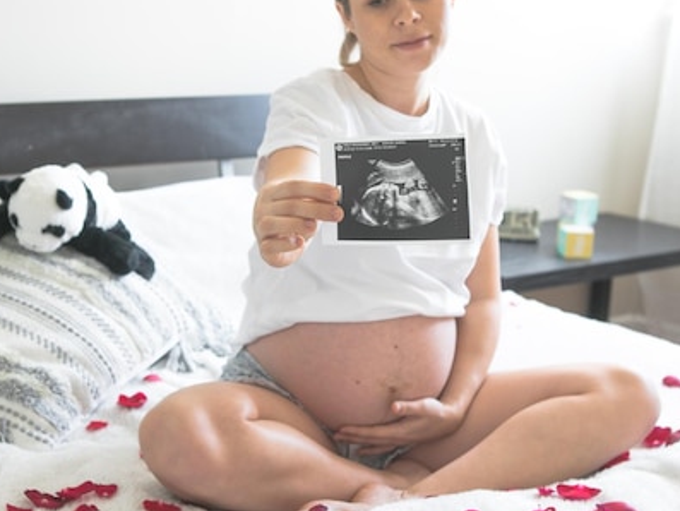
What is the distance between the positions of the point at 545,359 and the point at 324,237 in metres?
0.59

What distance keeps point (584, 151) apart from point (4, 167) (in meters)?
1.68

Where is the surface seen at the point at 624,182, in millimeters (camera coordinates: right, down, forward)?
(844, -216, 2995)

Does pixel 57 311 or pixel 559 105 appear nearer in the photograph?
pixel 57 311

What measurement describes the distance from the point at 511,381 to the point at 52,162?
1031 mm

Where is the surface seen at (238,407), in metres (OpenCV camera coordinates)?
(-0.12, 0.18, 1.16)

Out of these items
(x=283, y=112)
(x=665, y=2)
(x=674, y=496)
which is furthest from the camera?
(x=665, y=2)

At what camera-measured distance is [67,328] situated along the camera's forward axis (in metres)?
1.39

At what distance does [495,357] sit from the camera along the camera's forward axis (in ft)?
5.21

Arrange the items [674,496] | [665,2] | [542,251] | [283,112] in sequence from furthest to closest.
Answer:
[665,2], [542,251], [283,112], [674,496]

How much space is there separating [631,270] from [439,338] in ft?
3.88

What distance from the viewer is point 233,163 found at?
2.26 meters

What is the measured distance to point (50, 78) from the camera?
1.96 meters

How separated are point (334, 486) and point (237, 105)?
1.14 m

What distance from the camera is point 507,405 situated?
1.29m

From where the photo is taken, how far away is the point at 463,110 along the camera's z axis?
144cm

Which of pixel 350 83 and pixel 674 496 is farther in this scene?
pixel 350 83

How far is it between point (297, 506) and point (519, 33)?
1828mm

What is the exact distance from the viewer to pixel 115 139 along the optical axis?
77.3 inches

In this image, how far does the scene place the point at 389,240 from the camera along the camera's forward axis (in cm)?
110

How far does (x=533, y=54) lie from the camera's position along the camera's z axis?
106 inches

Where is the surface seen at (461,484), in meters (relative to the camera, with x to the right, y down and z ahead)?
(0.14, 0.26, 1.15)

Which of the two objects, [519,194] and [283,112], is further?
[519,194]
